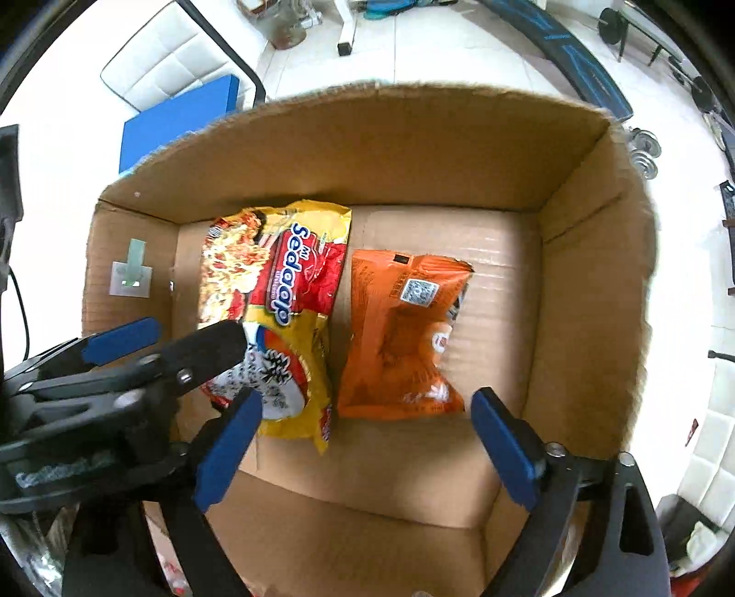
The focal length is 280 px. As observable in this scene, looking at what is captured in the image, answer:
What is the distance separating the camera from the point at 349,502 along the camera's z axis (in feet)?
0.619

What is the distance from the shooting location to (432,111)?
7.9 cm

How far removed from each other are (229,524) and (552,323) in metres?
0.254

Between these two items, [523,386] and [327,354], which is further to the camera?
[327,354]

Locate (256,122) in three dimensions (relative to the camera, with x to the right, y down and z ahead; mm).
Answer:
(-44, -76, 89)

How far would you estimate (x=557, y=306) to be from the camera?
12.1 centimetres

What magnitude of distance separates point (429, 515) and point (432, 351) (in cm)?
13.7

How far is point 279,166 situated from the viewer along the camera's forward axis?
0.129 m

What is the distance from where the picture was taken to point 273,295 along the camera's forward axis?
0.163 meters

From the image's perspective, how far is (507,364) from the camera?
0.517ft

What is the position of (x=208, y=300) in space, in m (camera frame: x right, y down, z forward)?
(-0.111, -0.008, 0.178)

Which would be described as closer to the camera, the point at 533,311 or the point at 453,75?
the point at 533,311

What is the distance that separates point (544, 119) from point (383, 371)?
13.8 centimetres

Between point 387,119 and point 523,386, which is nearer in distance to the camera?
point 387,119

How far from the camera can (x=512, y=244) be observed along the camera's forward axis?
15.6cm

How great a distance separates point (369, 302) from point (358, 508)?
167mm

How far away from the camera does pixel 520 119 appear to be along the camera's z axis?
0.071 meters
